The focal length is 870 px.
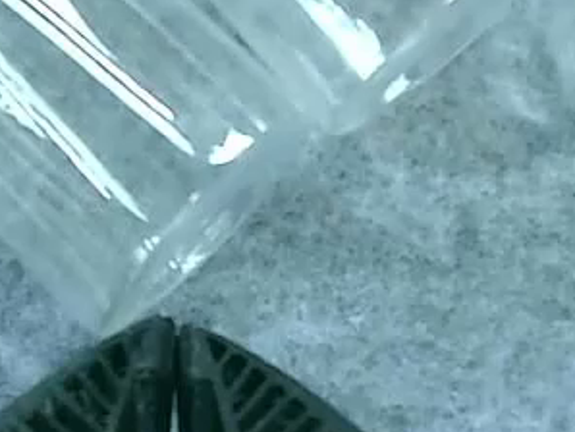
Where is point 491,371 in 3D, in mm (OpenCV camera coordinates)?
(31, 24, 137)

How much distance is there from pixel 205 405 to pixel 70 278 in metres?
0.04

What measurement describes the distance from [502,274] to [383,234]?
20 mm

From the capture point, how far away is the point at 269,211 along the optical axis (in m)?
0.14

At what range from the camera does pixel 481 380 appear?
137 millimetres

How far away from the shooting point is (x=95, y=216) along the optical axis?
0.451ft

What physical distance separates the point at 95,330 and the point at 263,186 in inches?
1.37

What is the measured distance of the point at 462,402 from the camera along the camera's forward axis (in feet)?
0.45

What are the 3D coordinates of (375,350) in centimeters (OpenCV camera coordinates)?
(1.4, 2.1, 13.7)

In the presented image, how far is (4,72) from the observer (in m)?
0.14

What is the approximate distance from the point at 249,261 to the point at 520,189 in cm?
4.4

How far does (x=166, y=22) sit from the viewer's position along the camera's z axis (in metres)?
0.14

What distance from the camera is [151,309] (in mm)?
136

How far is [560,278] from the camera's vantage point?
139 mm

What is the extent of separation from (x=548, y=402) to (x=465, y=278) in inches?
0.87

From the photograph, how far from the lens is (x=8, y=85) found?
0.457 feet

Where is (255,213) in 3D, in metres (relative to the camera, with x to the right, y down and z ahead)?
(-0.005, 0.000, 0.138)

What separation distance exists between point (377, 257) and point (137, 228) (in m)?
0.04
